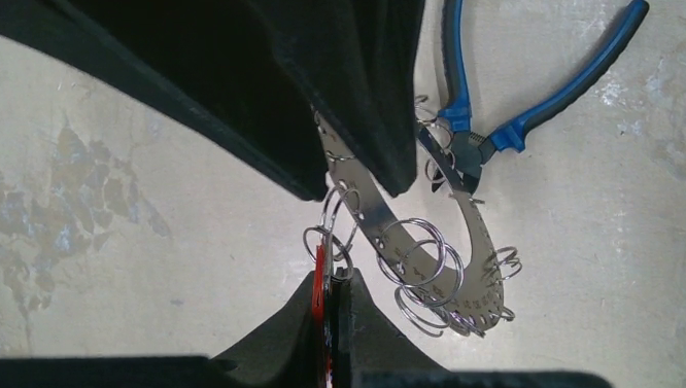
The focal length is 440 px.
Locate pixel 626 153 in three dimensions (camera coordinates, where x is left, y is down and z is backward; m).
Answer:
(-0.172, -0.024, -0.260)

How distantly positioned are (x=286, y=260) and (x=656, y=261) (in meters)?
0.243

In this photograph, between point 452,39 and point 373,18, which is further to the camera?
point 452,39

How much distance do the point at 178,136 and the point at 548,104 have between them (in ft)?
0.816

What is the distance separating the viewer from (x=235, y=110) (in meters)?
0.093

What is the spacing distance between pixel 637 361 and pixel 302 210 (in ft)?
0.802

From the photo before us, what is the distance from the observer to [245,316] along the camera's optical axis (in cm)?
33.7

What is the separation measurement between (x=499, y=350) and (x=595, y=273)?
0.082m

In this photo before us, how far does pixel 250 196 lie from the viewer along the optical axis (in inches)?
12.60

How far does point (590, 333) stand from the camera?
281 millimetres

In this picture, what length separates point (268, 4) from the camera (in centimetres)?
6.2

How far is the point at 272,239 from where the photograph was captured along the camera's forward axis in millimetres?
322

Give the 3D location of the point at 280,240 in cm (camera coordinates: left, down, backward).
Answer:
(4.5, 3.3, -32.0)

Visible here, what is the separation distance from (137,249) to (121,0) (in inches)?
12.39

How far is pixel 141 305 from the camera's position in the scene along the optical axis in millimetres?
357

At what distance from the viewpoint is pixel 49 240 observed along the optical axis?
367mm

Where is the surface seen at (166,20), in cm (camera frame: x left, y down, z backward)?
(3.0, -3.0, -7.8)

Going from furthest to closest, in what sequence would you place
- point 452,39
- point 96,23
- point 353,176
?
point 452,39 → point 353,176 → point 96,23

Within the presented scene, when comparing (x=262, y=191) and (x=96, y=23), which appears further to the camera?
(x=262, y=191)

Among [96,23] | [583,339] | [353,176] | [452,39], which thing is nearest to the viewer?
[96,23]

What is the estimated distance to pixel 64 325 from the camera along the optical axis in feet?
1.240

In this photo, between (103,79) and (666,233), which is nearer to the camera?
(103,79)

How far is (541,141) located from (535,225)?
54mm
